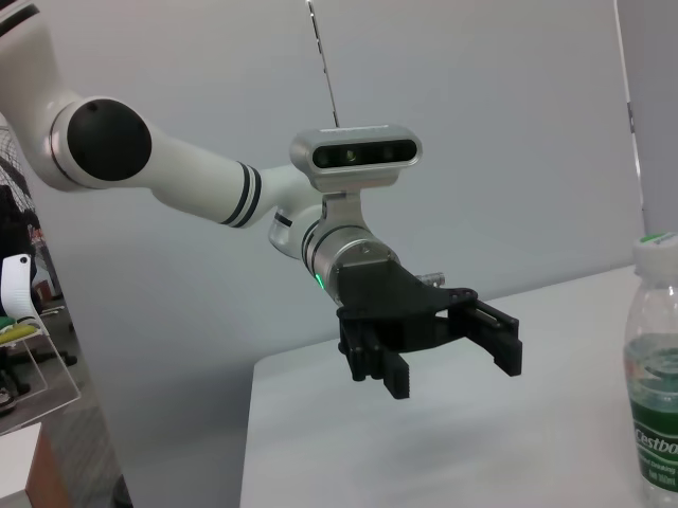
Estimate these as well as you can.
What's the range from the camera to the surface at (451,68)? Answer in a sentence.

The distance from the camera to the surface at (451,68) comes out to 86.5 centimeters.

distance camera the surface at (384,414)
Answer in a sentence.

From the viewpoint of this photo, the surface at (384,414) is 64.0 centimeters away.

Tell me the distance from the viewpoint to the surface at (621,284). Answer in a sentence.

The surface at (621,284) appears at a camera distance of 86.7 centimeters.

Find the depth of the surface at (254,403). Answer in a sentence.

Looking through the camera, the surface at (254,403) is about 74.4 centimeters away.

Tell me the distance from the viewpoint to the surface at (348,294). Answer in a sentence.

Along the camera's viewing axis, the surface at (348,294) is 45.8 centimeters out.

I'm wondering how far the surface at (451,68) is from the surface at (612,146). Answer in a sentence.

distance from the surface at (612,146) to the surface at (451,68) is roughly 25.7 centimeters

